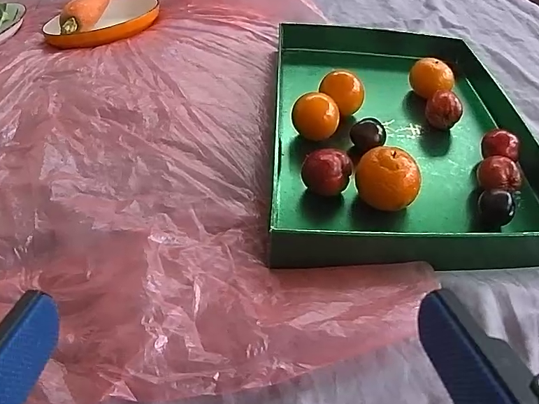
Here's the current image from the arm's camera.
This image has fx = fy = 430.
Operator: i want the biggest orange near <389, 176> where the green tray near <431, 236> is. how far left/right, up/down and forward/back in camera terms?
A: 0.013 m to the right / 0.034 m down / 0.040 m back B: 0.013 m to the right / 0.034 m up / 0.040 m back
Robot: A
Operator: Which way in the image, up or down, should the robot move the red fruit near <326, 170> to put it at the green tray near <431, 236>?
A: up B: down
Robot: B
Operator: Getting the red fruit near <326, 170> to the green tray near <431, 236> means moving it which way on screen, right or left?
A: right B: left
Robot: A
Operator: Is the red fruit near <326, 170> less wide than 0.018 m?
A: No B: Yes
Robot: A
